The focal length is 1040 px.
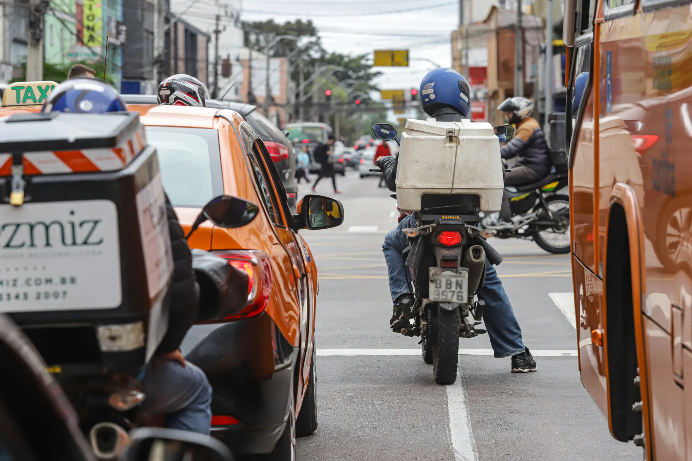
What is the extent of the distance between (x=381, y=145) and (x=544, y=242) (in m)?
20.3

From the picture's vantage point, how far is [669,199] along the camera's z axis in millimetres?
3041

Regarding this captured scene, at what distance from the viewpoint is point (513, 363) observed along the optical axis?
6.95 m

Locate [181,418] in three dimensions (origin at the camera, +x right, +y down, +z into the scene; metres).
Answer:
(-0.43, 0.50, 2.74)

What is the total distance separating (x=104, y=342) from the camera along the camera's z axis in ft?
7.57

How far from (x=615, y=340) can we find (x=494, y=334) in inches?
109

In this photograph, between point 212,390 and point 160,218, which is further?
point 212,390

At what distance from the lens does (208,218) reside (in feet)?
10.3

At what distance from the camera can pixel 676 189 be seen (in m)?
2.97

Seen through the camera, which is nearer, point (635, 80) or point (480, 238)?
point (635, 80)

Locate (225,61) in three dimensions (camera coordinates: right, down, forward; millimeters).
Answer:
(-6654, -9371, 57500)

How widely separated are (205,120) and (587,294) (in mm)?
1844

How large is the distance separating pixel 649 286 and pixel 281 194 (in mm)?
2248

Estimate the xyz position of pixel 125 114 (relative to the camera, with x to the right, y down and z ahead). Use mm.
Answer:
(-509, -267, 2393)

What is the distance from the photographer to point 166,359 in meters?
2.72

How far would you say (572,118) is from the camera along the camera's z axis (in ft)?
17.4

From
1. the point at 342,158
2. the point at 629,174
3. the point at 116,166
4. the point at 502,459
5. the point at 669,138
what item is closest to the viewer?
the point at 116,166

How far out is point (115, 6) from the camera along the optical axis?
5309 cm

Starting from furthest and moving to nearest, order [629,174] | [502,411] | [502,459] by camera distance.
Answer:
[502,411] > [502,459] > [629,174]

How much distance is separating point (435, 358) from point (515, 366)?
703 millimetres

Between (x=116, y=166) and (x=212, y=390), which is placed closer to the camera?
(x=116, y=166)

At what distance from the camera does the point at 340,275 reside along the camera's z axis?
12.4 meters

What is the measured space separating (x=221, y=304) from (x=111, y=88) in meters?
0.72
